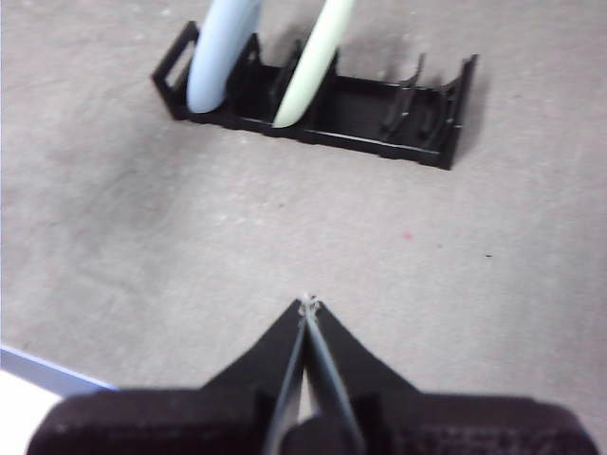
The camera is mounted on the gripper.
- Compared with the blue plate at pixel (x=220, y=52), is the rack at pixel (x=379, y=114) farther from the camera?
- Yep
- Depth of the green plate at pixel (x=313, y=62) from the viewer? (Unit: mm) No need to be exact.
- 441 mm
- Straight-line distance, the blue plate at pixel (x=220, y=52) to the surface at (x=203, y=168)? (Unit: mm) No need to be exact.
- 156 mm
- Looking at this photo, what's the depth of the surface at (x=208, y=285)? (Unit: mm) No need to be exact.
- 494 mm
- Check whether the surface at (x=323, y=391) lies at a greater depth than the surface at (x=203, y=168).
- Nope
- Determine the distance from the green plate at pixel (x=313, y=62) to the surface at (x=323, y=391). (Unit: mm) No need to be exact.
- 401 mm
